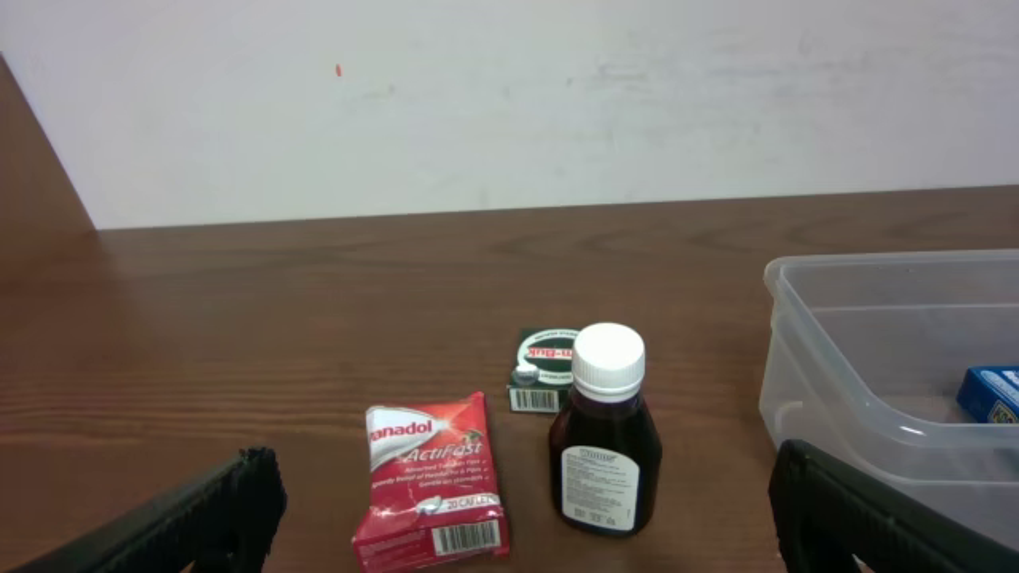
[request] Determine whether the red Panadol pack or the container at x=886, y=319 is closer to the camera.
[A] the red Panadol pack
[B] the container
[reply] [A]
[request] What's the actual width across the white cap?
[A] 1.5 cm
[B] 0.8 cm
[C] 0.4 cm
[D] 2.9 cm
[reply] [D]
